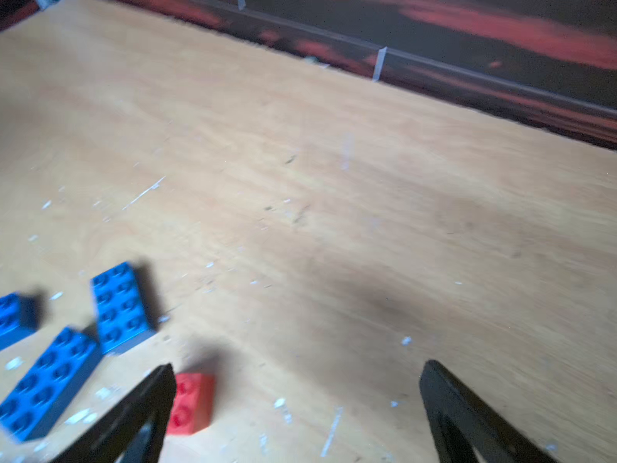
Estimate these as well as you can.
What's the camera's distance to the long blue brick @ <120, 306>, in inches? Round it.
~8 in
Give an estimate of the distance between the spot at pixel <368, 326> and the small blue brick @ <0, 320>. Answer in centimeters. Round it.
~29 cm
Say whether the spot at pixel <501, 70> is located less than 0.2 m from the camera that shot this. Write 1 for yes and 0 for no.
0
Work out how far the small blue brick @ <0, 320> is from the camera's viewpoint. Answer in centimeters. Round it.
~19 cm
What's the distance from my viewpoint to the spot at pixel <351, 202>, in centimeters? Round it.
~28 cm
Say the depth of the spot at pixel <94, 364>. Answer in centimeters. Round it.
~19 cm
